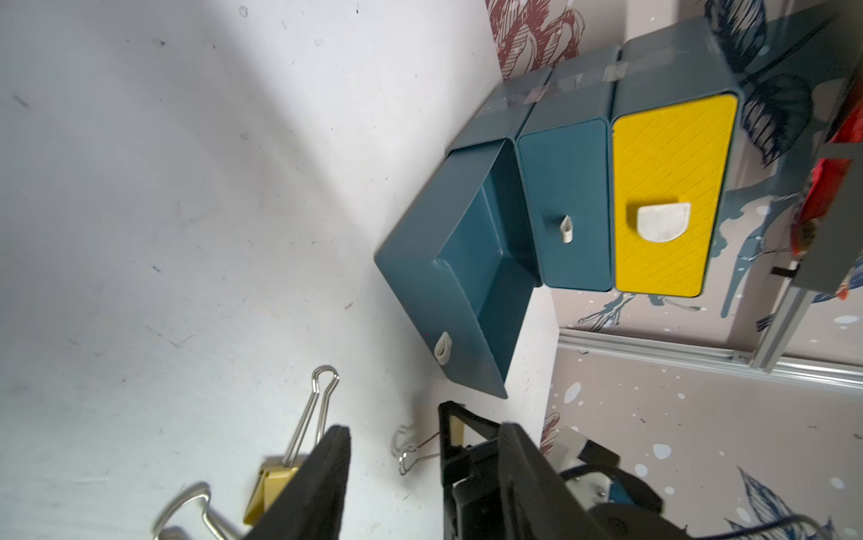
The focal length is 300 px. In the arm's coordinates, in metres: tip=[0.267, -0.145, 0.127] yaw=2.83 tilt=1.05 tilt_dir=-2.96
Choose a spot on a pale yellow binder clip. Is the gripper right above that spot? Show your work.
Pale yellow binder clip: pixel (274, 477)
Spot straight below the gripper: (237, 360)
Gap right in the picture ~ 0.015 m
Gap up in the picture ~ -0.065 m
Picture right, in the arm's axes = (cos(yaw), sin(yaw)) = (cos(2.83), sin(2.83)) = (-0.952, 0.307)
Picture up, in the arm's axes = (-sin(yaw), cos(yaw)) = (-0.307, -0.952)
Move = gap right * picture right + gap up * picture up = 0.015 * (-0.952, 0.307) + (-0.065) * (-0.307, -0.952) = (0.006, 0.066) m
Goal = tip + move = (0.267, -0.145) + (0.006, 0.066) = (0.273, -0.079) m
Length of the move = sqrt(0.006**2 + 0.066**2) = 0.066 m
Lined up (within 0.02 m)? 0.066 >= 0.02, so no
